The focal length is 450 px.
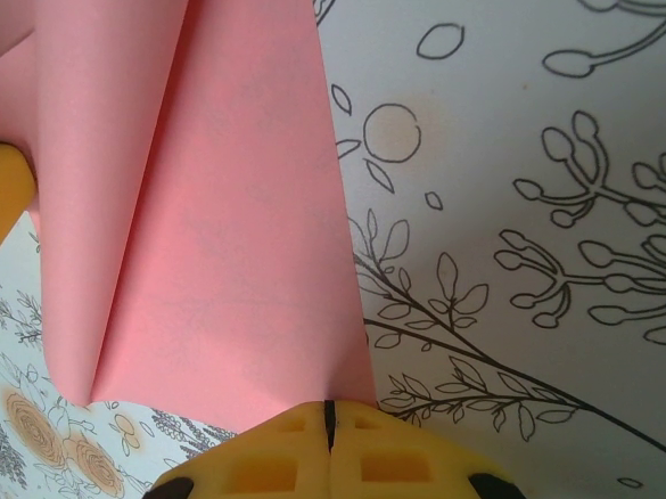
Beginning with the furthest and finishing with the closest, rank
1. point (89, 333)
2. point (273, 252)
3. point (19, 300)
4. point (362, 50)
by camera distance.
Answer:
1. point (19, 300)
2. point (89, 333)
3. point (273, 252)
4. point (362, 50)

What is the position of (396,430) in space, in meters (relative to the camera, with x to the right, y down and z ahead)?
(0.011, 0.031, 0.076)

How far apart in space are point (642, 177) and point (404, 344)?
1.71 inches

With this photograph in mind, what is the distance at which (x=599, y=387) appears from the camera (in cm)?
6.6

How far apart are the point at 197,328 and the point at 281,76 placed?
61 mm

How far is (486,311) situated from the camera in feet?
0.228

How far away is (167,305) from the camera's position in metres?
0.106

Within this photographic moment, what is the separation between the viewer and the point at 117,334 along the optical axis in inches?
4.73

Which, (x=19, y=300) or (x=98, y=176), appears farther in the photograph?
(x=19, y=300)

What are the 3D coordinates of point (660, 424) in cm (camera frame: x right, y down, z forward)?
(4.7, 2.5, 6.3)

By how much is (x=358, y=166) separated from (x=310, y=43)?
0.065 feet

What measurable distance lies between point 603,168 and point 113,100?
74 millimetres

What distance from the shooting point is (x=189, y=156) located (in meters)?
0.085

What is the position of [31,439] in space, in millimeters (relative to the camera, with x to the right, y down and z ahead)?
(-133, 83, 189)

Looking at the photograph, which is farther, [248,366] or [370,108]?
[248,366]

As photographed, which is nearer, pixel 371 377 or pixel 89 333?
pixel 371 377

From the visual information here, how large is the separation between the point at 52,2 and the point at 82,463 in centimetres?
17.2

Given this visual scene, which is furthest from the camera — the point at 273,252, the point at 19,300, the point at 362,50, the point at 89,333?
the point at 19,300

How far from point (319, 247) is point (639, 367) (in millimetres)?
51

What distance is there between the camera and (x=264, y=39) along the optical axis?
2.75 inches

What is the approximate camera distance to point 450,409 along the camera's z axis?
0.079 m

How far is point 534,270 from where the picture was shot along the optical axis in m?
0.064

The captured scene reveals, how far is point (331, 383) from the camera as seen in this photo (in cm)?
9.1
